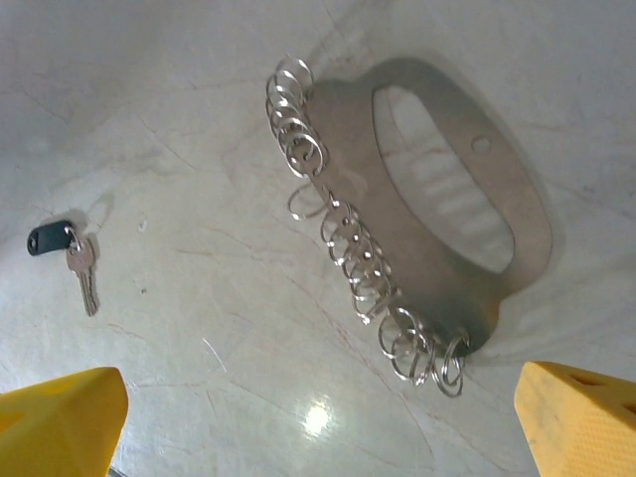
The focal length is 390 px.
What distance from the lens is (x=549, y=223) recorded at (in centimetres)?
16.3

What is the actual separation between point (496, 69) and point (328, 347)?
0.502 ft

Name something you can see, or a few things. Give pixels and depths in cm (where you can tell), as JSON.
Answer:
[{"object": "keyring", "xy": [437, 209]}, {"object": "keys", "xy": [70, 253], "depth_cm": 27.5}]

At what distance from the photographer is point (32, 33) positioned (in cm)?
29.4

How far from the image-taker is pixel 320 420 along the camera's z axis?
20.2 centimetres

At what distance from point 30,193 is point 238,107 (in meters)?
0.190

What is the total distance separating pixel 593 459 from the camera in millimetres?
69

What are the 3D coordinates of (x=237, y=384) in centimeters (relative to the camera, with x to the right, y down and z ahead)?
(-4.4, 8.2, 22.2)

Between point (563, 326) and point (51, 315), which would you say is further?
point (51, 315)

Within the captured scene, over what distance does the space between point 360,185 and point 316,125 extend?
4.0cm

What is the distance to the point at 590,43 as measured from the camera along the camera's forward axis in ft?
0.520

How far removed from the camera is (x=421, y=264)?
0.601 ft

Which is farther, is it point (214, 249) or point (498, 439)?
point (214, 249)

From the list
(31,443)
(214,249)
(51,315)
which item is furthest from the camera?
(51,315)

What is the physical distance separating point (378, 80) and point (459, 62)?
3.8 cm

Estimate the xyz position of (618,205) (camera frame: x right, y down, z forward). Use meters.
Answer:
(0.122, -0.014, 0.154)

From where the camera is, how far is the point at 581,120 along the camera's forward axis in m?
0.159

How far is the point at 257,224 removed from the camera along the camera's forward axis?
0.217 m
